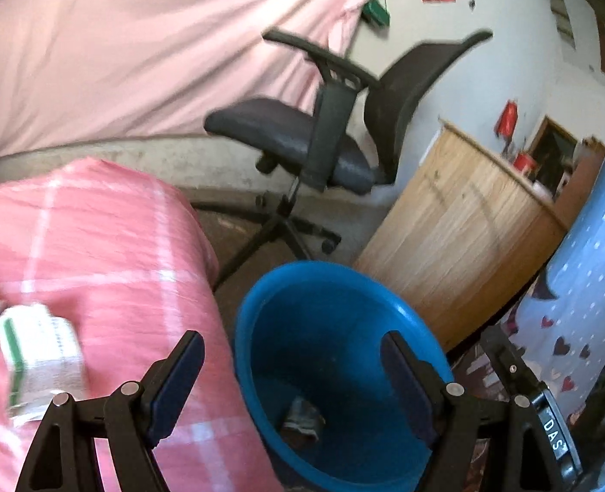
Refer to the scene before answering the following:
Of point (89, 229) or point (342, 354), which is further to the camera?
point (342, 354)

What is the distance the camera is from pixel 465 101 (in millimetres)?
1411

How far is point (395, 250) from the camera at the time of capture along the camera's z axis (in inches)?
27.02

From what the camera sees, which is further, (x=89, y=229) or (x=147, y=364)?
(x=89, y=229)

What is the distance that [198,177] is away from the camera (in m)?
1.110

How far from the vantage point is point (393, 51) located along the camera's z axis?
0.993m

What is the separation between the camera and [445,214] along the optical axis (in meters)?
0.565

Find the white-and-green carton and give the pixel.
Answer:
[40, 356]

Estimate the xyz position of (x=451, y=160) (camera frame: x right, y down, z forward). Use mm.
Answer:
(357, -208, 538)

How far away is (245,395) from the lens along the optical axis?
0.156 metres

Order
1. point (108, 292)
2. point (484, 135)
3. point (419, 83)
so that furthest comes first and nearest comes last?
point (484, 135), point (419, 83), point (108, 292)

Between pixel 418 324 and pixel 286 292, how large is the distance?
0.185m

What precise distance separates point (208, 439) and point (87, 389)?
66mm

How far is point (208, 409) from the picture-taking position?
10.8 centimetres

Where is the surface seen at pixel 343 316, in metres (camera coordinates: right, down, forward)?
(0.056, 0.094, 0.347)

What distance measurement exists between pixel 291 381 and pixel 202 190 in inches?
38.35

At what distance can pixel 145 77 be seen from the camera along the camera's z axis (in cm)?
66.0

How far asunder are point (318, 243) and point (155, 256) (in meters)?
1.006
